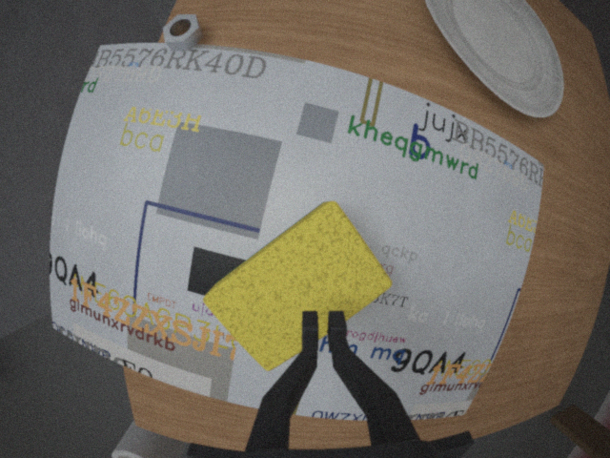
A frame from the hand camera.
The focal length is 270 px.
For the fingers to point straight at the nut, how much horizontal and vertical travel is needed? Left 12.4 cm, up 21.5 cm
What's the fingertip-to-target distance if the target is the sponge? Approx. 3.4 cm
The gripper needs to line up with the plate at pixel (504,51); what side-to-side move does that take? Right 22.4 cm
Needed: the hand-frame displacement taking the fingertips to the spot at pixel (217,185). Left 7.8 cm, up 6.5 cm, forward 7.9 cm
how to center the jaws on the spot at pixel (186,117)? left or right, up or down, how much Left 10.8 cm, up 12.2 cm
